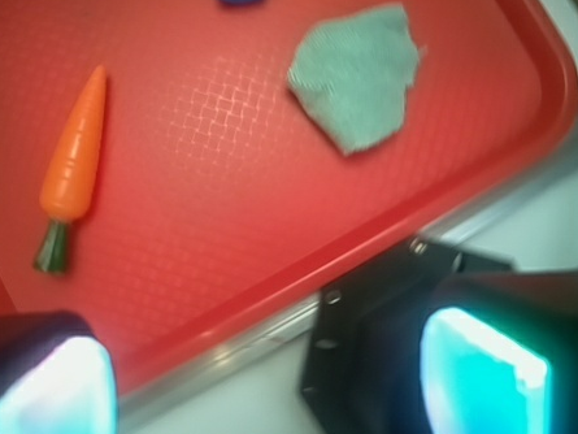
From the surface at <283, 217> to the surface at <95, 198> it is 11.7 cm.
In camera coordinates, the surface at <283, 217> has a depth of 26.6 cm.
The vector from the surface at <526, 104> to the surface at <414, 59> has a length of 8.3 cm.
